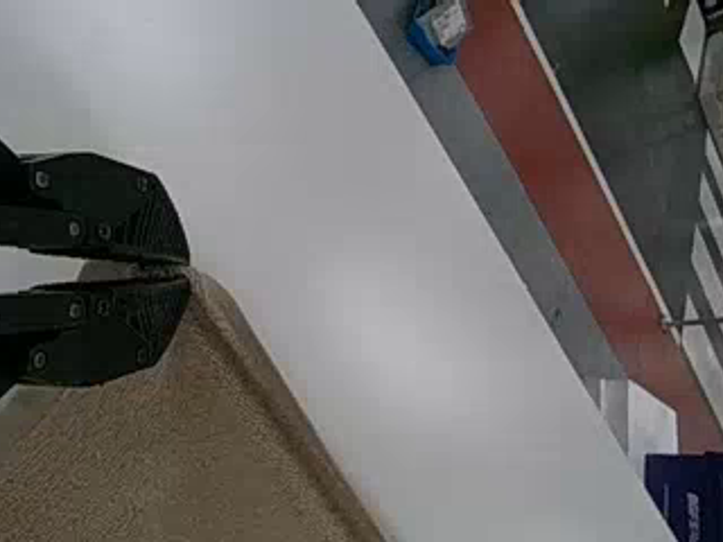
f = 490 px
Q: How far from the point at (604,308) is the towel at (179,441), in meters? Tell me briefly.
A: The 3D distance between the towel at (179,441) and the point at (604,308) comes to 2.840 m.
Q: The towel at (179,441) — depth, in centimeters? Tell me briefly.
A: Seen from the camera, the towel at (179,441) lies at a depth of 23.5 cm.
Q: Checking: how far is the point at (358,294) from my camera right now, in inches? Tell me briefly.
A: The camera sees the point at (358,294) at a depth of 14.6 in.
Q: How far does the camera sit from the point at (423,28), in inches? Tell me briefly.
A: From the lens, the point at (423,28) is about 72.7 in away.
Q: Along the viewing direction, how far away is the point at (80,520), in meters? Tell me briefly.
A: Seen from the camera, the point at (80,520) lies at a depth of 0.206 m.
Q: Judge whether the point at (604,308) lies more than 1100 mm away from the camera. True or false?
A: true
